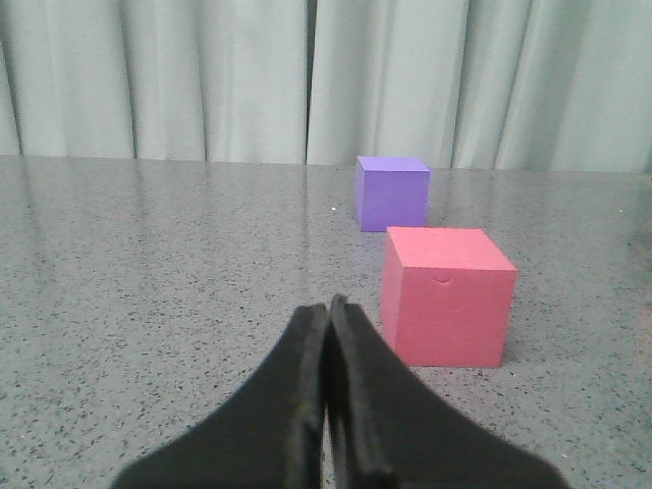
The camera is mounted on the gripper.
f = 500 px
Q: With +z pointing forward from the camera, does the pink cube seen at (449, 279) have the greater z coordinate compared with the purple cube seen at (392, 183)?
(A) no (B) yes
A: A
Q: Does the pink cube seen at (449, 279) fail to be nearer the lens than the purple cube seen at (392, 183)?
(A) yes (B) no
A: B
